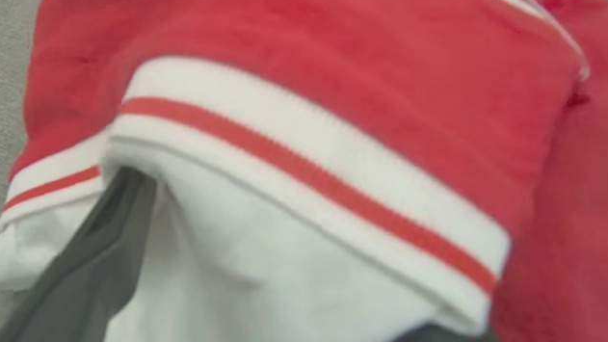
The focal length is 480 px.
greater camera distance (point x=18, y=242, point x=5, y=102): Point x=5, y=102
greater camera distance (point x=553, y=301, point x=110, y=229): Point x=553, y=301
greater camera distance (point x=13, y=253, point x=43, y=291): Point x=13, y=253
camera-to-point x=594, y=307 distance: 13.2 centimetres
